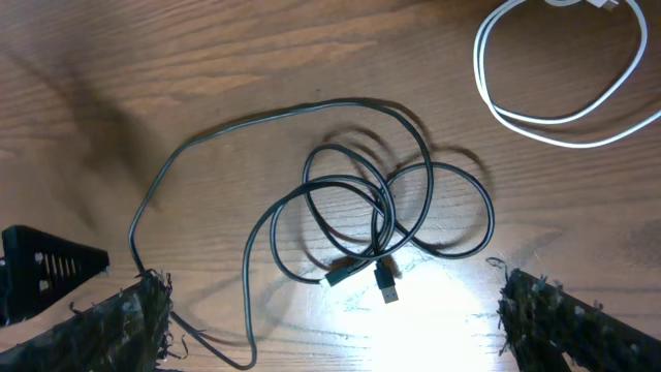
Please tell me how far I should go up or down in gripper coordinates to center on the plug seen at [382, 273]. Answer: Down by 12.5 cm.
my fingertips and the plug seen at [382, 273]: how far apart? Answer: 21.5 cm.
